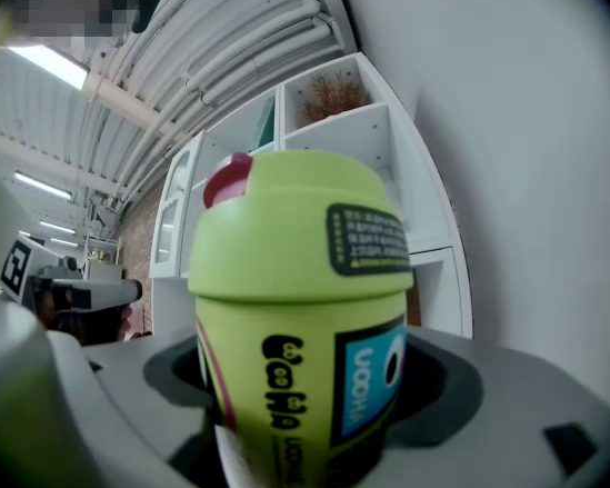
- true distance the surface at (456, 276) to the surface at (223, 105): 1.617 metres
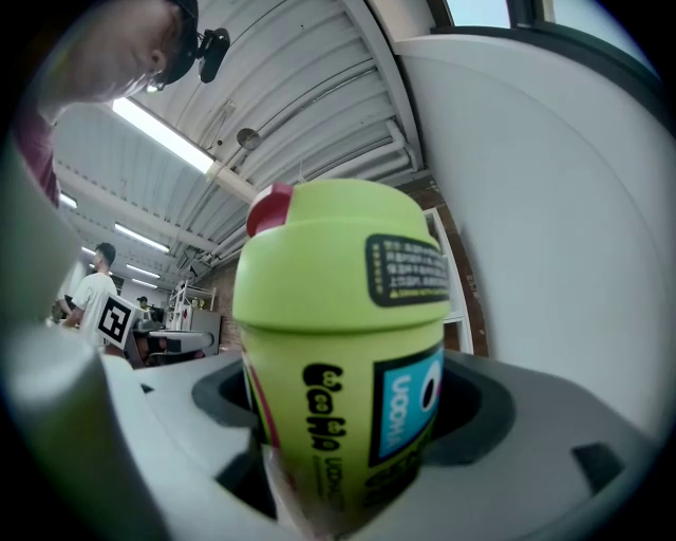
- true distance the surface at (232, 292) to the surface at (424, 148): 3.308 metres
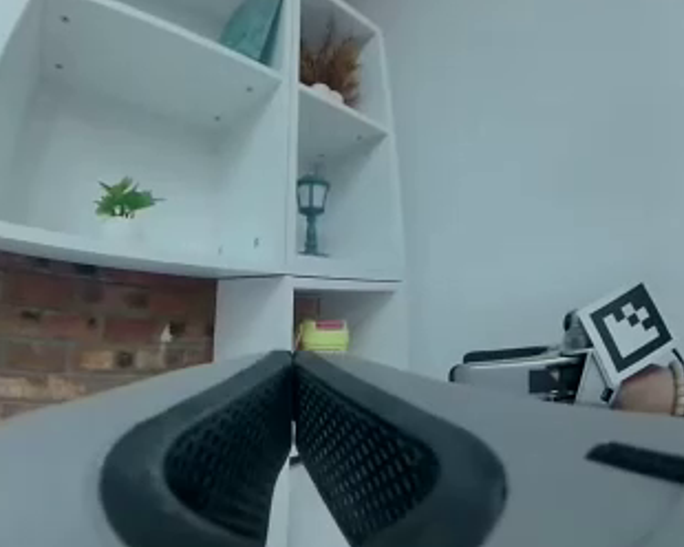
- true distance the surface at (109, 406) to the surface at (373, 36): 0.926 metres
